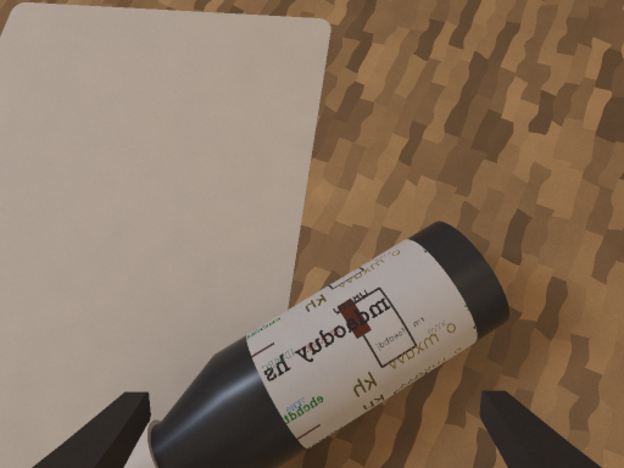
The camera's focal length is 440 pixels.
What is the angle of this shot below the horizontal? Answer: Roughly 72 degrees.
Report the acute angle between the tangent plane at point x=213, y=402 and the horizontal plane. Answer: Roughly 26 degrees.
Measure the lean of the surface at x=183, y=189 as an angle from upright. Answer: Roughly 90 degrees.
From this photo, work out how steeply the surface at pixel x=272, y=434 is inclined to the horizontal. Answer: Roughly 32 degrees.
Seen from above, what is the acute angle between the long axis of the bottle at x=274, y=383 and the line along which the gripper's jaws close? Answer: Roughly 30 degrees.
